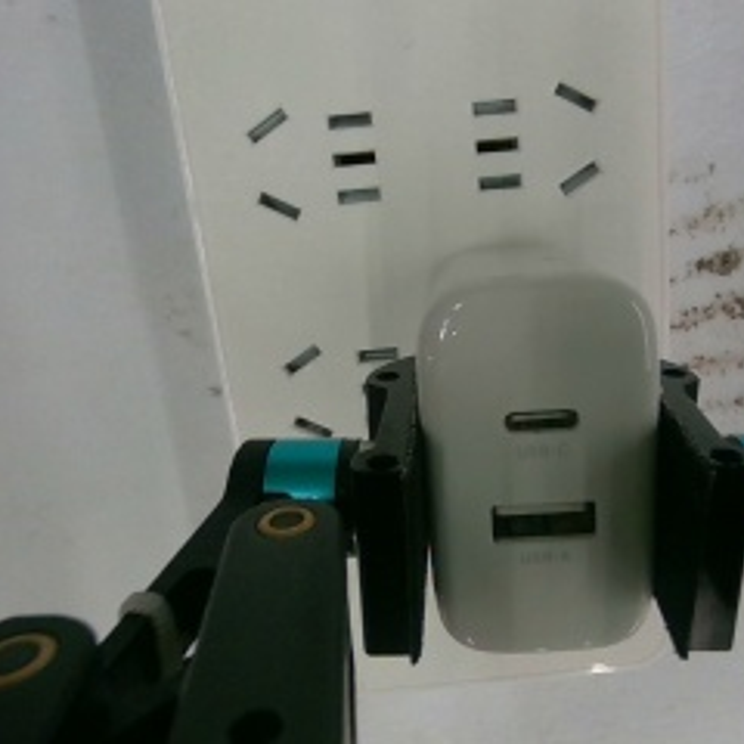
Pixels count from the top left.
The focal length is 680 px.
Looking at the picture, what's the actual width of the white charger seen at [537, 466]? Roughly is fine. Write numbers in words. three centimetres
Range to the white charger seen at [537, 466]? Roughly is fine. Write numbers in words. eight centimetres
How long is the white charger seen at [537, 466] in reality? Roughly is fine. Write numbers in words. five centimetres
